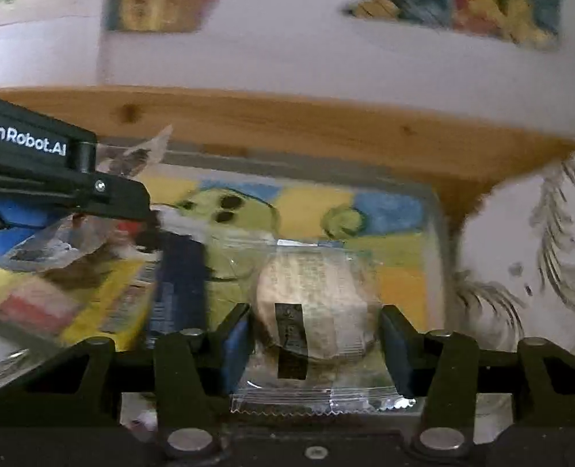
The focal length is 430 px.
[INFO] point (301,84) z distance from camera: 44.3 cm
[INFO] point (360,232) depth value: 37.2 cm
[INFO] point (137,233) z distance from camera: 36.5 cm
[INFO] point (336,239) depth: 36.5 cm
